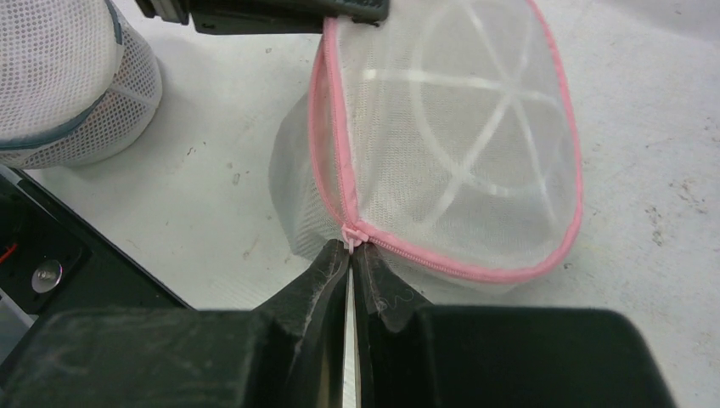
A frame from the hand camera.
> Can you tell how far the surface at (26, 201) is from the camera?
36.1 centimetres
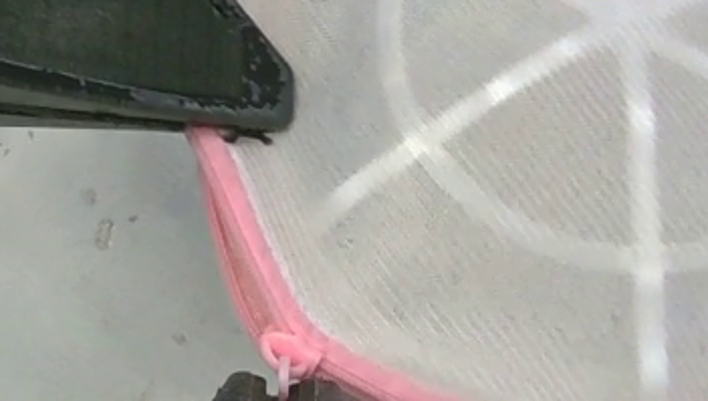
> Can you tell how far the surface at (466, 79) is from the camera?
15.9 centimetres
